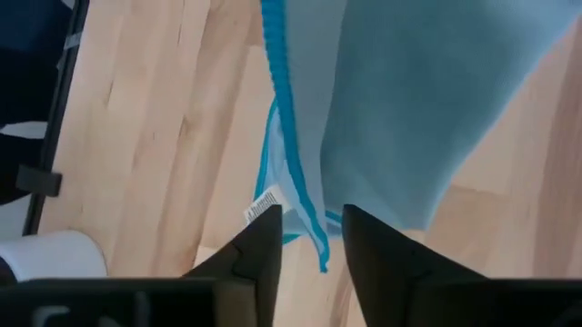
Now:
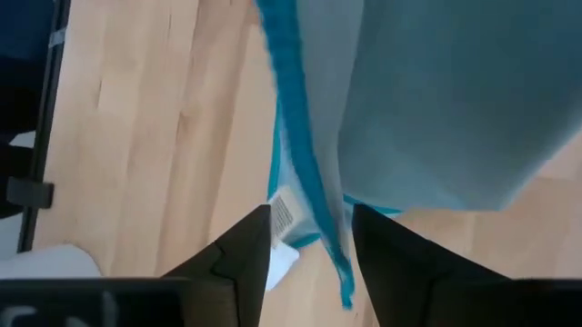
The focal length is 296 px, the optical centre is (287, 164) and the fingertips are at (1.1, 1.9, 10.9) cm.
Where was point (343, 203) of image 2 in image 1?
[323, 208]
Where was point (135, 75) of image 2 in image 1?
[145, 80]
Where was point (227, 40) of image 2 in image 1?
[231, 54]
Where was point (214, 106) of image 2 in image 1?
[214, 113]
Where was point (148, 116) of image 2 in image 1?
[155, 118]
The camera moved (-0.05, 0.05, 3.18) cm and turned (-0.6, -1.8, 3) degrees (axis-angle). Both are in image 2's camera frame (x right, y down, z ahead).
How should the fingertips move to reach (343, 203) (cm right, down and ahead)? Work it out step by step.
Same point in image 1: (323, 208)
Lens distortion: small
Without the rotation = (323, 208) rotated by (0.6, 1.8, -3) degrees = (335, 203)
Shift in x = 335 - 343 = -8 px, too small to triangulate
Depth by eye ~ 11.7 cm
Right of the camera = (x - centre x) * depth / focal length = (343 - 287) * 11.7 / 296 = 2.2 cm
Down from the camera = (y - centre y) * depth / focal length = (203 - 164) * 11.7 / 296 = 1.5 cm
Offset = (right, down, depth) - fingertips = (2.2, 1.5, 11.7) - (1.1, 1.9, 10.9) = (1.1, -0.4, 0.8) cm
Would the fingertips close on that exact spot? maybe
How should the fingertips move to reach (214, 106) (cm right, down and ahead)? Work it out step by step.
Same point in image 1: (214, 113)
Lens distortion: small
Without the rotation = (214, 113) rotated by (0.6, 1.8, -3) degrees = (221, 114)
Shift in y = 114 - 106 = 8 px, too small to triangulate
Depth by eye ~ 24.1 cm
Right of the camera = (x - centre x) * depth / focal length = (214 - 287) * 24.1 / 296 = -5.9 cm
Down from the camera = (y - centre y) * depth / focal length = (106 - 164) * 24.1 / 296 = -4.7 cm
Offset = (right, down, depth) - fingertips = (-5.9, -4.7, 24.1) - (1.1, 1.9, 10.9) = (-7.0, -6.6, 13.2) cm
Would the fingertips close on that exact spot? no
